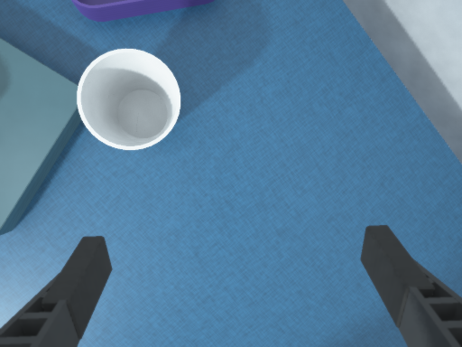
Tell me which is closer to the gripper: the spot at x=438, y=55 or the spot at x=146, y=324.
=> the spot at x=146, y=324
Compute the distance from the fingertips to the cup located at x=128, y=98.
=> 0.280 m
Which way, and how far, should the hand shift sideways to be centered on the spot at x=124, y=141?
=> left by 0.095 m
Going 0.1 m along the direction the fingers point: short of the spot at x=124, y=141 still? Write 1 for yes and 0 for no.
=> 1
